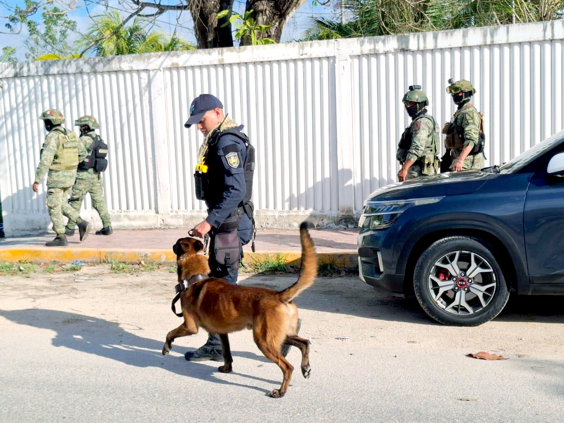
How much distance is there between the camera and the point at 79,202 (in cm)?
968

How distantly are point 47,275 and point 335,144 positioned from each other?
4542mm

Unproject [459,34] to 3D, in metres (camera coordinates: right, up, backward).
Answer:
(2.52, 2.51, -8.84)

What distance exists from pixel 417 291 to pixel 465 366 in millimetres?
1017

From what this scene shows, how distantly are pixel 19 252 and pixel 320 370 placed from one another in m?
5.91

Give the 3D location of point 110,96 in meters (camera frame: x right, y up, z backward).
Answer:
(-2.92, 1.95, -10.59)

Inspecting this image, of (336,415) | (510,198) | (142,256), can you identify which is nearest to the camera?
(336,415)

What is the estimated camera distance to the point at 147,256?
823cm

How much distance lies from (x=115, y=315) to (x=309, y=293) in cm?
199

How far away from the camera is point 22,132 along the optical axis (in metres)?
11.0

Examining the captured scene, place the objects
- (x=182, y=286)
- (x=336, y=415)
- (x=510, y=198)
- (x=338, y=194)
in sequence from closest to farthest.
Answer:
(x=336, y=415) → (x=182, y=286) → (x=510, y=198) → (x=338, y=194)

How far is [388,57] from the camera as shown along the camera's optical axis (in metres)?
9.24

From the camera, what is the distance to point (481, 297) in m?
5.10

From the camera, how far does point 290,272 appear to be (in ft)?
24.7

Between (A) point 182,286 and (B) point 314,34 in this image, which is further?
(B) point 314,34

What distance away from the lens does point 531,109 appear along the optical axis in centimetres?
870

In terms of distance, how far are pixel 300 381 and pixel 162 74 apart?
7.26 m

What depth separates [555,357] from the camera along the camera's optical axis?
4457mm

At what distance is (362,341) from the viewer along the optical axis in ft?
16.3

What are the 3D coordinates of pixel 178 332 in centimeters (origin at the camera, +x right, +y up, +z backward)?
(-71, -82, -427)

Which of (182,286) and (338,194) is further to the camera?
(338,194)

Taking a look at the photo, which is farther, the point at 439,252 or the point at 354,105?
the point at 354,105

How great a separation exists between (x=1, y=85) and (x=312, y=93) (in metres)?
5.67
